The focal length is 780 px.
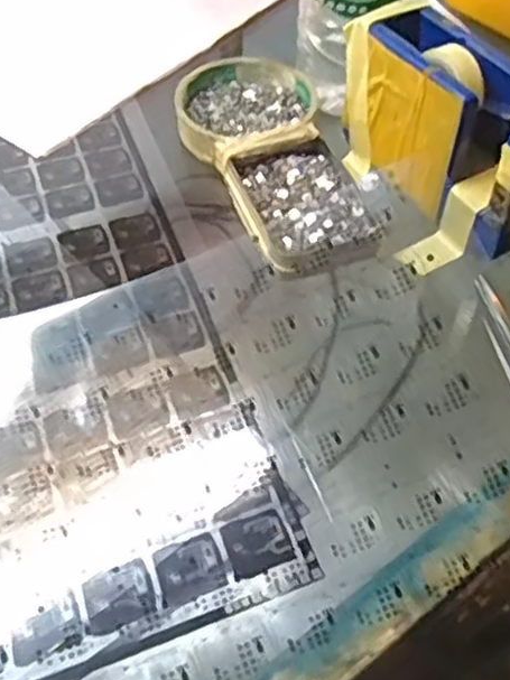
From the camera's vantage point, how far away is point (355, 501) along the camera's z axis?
11.96 inches

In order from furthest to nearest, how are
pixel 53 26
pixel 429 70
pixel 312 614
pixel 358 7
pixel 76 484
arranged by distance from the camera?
pixel 53 26 > pixel 358 7 > pixel 429 70 > pixel 76 484 > pixel 312 614

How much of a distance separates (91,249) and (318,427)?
0.564 ft

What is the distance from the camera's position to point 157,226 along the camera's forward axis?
0.42 meters

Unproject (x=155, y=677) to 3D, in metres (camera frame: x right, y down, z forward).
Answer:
(-0.034, 0.115, 0.274)

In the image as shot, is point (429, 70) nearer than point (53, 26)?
Yes

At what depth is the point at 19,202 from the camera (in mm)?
436

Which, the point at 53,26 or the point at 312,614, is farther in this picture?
the point at 53,26

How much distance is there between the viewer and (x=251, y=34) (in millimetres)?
553

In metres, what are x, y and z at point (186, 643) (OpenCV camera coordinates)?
(-0.024, 0.107, 0.282)

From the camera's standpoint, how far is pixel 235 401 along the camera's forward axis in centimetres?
34.9

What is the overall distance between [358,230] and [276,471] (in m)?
0.14

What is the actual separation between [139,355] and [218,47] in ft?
0.92

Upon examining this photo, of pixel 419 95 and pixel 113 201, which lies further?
pixel 113 201

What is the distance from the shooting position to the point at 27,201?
43.6 centimetres

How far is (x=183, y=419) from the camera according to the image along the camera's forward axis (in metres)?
0.34

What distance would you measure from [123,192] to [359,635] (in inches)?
10.64

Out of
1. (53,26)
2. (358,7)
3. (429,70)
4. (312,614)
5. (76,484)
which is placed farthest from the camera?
(53,26)

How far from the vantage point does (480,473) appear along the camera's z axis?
0.29 metres

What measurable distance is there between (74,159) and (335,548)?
0.919ft

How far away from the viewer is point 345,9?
423mm

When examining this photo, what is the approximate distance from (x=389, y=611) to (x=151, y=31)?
44.3 cm

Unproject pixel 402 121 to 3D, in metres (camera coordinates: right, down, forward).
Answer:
(0.079, -0.116, 0.402)
